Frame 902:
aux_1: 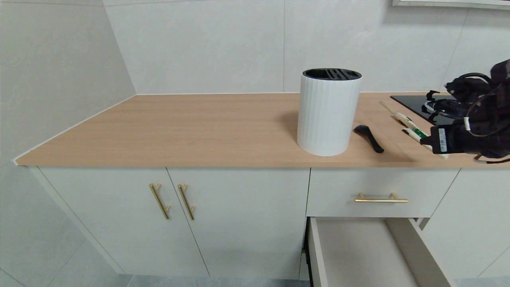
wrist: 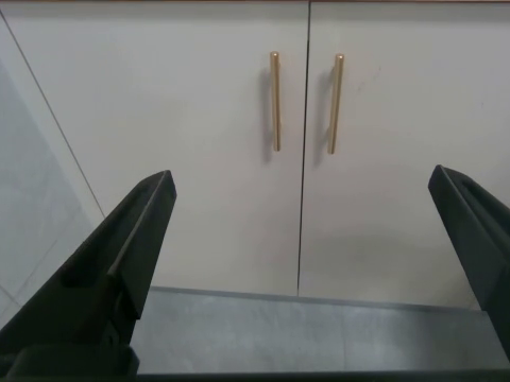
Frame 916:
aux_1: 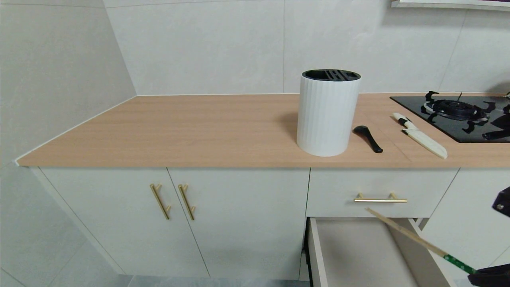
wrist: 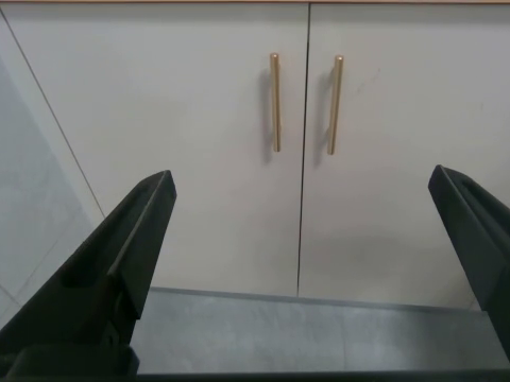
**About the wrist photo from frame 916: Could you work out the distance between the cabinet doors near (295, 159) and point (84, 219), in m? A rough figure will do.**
about 0.41 m

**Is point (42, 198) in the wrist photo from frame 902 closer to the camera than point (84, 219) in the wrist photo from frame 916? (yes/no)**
yes

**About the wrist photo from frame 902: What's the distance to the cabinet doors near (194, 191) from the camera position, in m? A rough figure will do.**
about 0.59 m

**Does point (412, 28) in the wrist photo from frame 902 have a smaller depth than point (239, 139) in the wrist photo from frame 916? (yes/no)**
yes

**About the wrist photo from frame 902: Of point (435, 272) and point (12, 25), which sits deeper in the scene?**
point (435, 272)

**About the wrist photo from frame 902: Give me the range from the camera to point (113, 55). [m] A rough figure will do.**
about 0.44 m

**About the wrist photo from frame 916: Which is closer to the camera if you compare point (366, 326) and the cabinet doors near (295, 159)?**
the cabinet doors near (295, 159)

